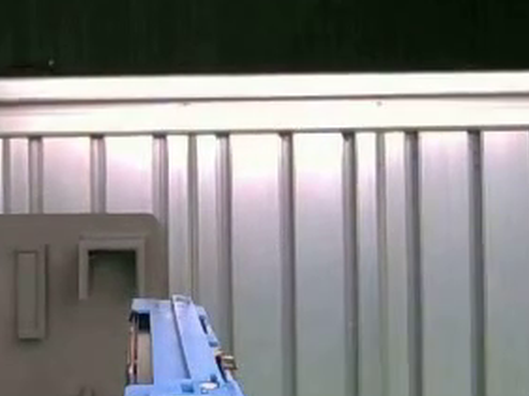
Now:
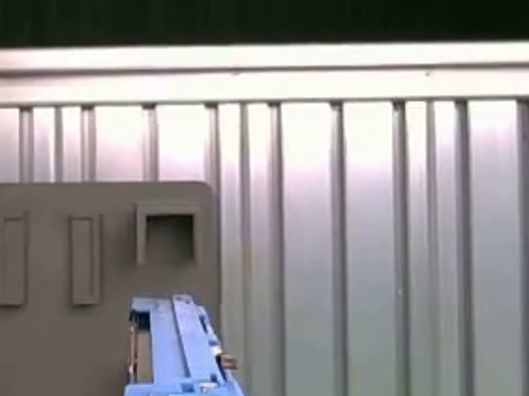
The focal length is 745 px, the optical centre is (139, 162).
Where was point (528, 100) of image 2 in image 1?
[478, 131]
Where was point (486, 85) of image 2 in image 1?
[437, 116]
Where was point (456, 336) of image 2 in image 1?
[406, 369]
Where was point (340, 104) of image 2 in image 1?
[290, 134]
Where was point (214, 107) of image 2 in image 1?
[163, 138]
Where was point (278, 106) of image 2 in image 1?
[227, 137]
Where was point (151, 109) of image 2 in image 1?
[98, 140]
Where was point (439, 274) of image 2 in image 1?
[389, 306]
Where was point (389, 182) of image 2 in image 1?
[339, 214]
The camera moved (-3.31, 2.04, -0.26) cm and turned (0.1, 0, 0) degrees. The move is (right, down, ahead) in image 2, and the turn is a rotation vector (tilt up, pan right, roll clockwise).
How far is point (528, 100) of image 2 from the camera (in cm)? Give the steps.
Same point in image 1: (478, 131)
Lens distortion: small
Without the rotation = (478, 131) rotated by (-0.1, 0, 0) degrees = (478, 132)
Disparity in x = 478 - 528 = -50 px
Pixels from centre = 478 - 139 = 339 px
Depth = (focal length * move right - pixels from centre * move ahead) / disparity = (745 * (-3.31) - 339 * (-0.26)) / (-50) = (-2465.95 - (-88.14)) / (-50) = -2377.81 / (-50) = 47.6 cm
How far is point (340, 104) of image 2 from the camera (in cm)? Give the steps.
Same point in image 1: (290, 134)
Lens distortion: small
Without the rotation = (290, 134) rotated by (-0.1, 0, 0) degrees = (290, 135)
Disparity in x = 290 - 340 = -50 px
Pixels from centre = 290 - 139 = 151 px
Depth = (focal length * move right - pixels from centre * move ahead) / disparity = (745 * (-3.31) - 151 * (-0.26)) / (-50) = (-2465.95 - (-39.26)) / (-50) = -2426.69 / (-50) = 48.5 cm
